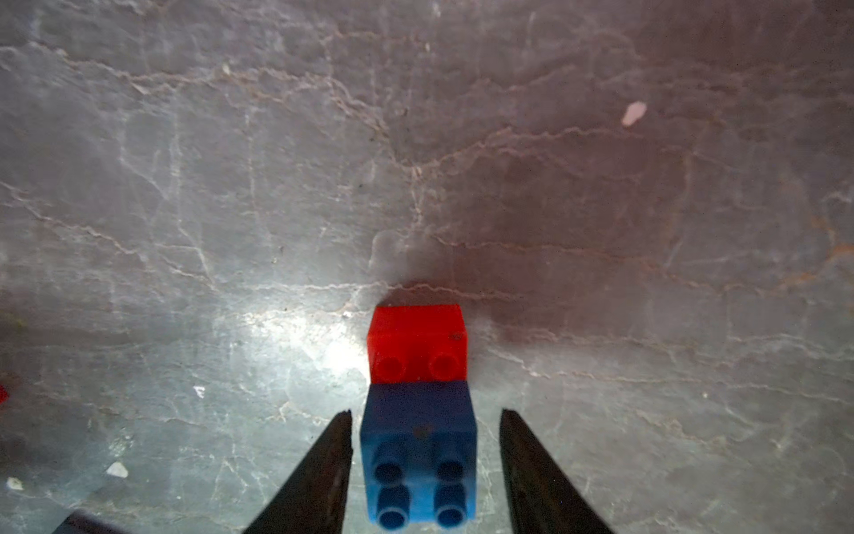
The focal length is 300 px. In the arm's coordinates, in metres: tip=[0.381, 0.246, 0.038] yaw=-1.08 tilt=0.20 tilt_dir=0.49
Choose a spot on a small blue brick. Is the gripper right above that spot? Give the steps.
Small blue brick: at (419, 427)
Going straight down, the gripper lands at: (423, 433)
Error right in the image ≈ -0.001 m
Error up in the image ≈ 0.013 m
Image right, in the arm's axes = (cos(yaw), sin(yaw)) = (cos(-1.08), sin(-1.08)) = (0.471, -0.882)
Image up, in the arm's axes = (-sin(yaw), cos(yaw)) = (0.882, 0.471)
Move = error right × image right + error up × image up = -0.001 × (0.471, -0.882) + 0.013 × (0.882, 0.471) = (0.011, 0.007) m
Target = tip + move = (0.381, 0.246) + (0.011, 0.007) = (0.392, 0.253) m
Length of the move = √(0.011² + 0.007²) = 0.013 m
Lined up (within 0.02 m)? 0.013 < 0.02, so yes
